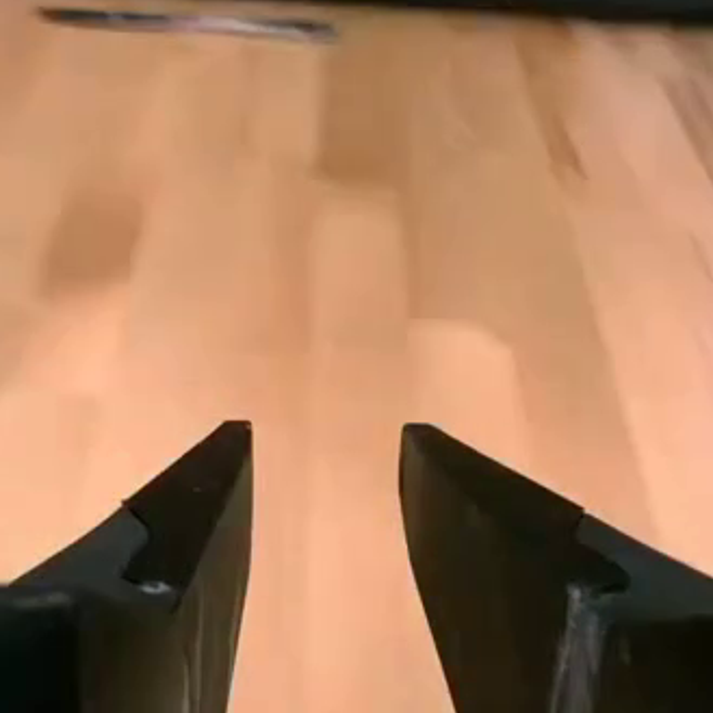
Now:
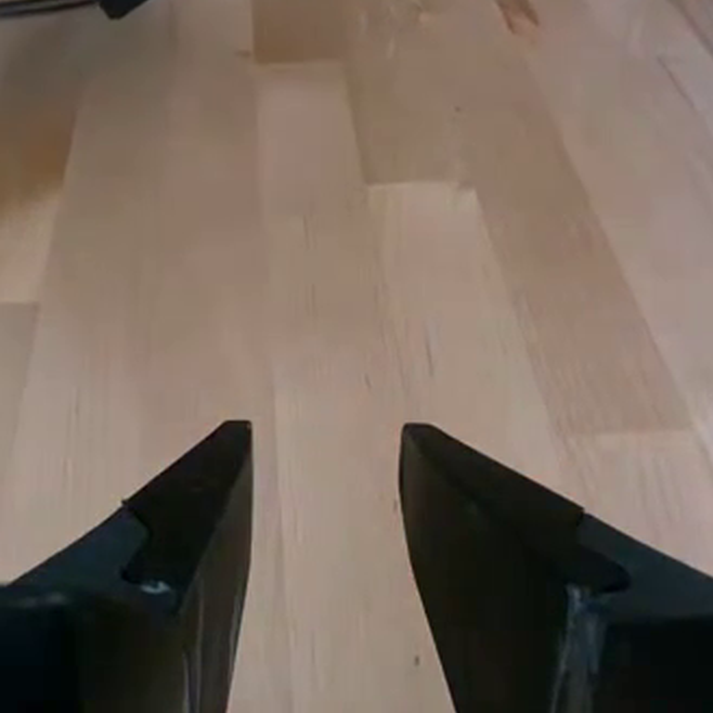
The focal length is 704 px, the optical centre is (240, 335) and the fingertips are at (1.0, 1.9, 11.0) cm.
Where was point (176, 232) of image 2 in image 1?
[232, 344]
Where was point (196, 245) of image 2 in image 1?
[248, 360]
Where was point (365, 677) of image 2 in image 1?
out of view
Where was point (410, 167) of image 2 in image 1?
[453, 306]
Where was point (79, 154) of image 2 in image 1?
[147, 251]
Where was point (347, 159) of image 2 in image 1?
[395, 289]
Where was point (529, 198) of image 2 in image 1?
[558, 359]
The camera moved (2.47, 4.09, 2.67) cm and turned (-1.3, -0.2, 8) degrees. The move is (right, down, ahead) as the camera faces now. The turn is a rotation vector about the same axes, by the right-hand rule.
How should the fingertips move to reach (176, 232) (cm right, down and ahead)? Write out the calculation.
Match in image 1: (232, 344)
Lens distortion: small
Corrected for the turn = (232, 344) rotated by (1.3, 0.2, -8) degrees = (235, 329)
Disparity in y = 329 - 232 = 97 px
Pixels from centre = 329 - 335 = -6 px
Depth = (focal length · move down - pixels from centre · move ahead) / disparity = (704 · 4.09 - (-6) · 2.67) / 97 = (2879.36 - (-16.02)) / 97 = 2895.38 / 97 = 29.8 cm
Right of the camera = (x - centre x) · depth / focal length = (176 - 240) · 29.8 / 704 = -2.7 cm
Down from the camera = (y - centre y) · depth / focal length = (232 - 335) · 29.8 / 704 = -4.4 cm
From the fingertips = (right, down, depth) - fingertips = (-2.7, -4.4, 29.8) - (1.0, 1.9, 11.0) = (-3.7, -6.3, 18.8) cm
Would closing now pinch that exact spot? no
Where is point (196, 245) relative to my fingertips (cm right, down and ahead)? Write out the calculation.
Match in image 1: (248, 360)
Lens distortion: small
Corrected for the turn = (248, 360) rotated by (1.3, 0.2, -8) degrees = (253, 343)
Disparity in y = 343 - 245 = 98 px
Pixels from centre = 343 - 335 = 8 px
Depth = (focal length · move down - pixels from centre · move ahead) / disparity = (704 · 4.09 - 8 · 2.67) / 98 = (2879.36 - 21.36) / 98 = 2858 / 98 = 29.2 cm
Right of the camera = (x - centre x) · depth / focal length = (196 - 240) · 29.2 / 704 = -1.8 cm
Down from the camera = (y - centre y) · depth / focal length = (245 - 335) · 29.2 / 704 = -3.7 cm
From the fingertips = (right, down, depth) - fingertips = (-1.8, -3.7, 29.2) - (1.0, 1.9, 11.0) = (-2.8, -5.6, 18.2) cm
Would closing now pinch that exact spot? no
